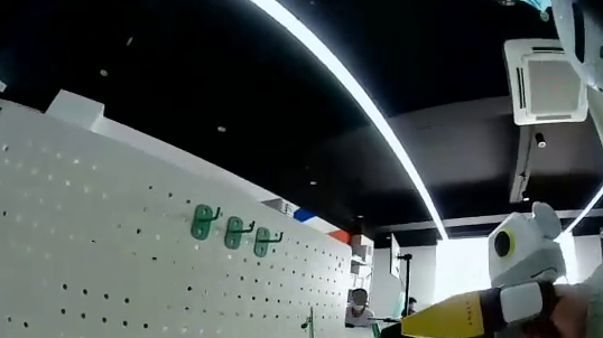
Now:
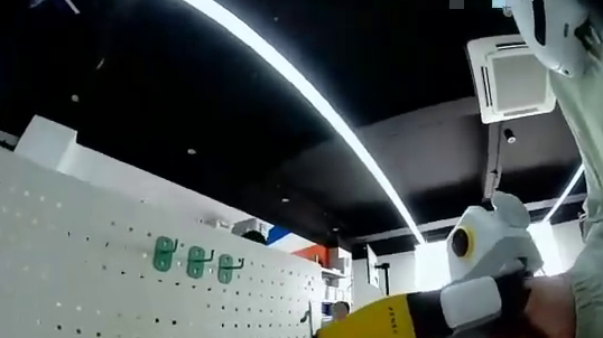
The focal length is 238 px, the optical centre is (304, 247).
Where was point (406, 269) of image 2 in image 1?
[426, 262]
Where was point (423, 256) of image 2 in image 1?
[444, 252]
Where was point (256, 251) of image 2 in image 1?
[292, 227]
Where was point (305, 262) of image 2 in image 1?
[337, 243]
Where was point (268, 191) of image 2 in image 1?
[296, 173]
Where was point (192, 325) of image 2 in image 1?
[224, 295]
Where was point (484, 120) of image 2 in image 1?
[517, 121]
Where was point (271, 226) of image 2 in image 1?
[297, 208]
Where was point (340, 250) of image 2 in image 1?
[363, 237]
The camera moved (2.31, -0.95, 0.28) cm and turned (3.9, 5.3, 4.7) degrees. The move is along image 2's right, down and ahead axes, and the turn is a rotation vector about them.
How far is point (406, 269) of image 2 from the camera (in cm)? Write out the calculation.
In image 1: (426, 262)
Lens distortion: too large to triangulate
Estimated depth ~ 562.0 cm
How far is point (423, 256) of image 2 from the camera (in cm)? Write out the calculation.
In image 1: (444, 252)
Lens distortion: too large to triangulate
Estimated depth ~ 554.9 cm
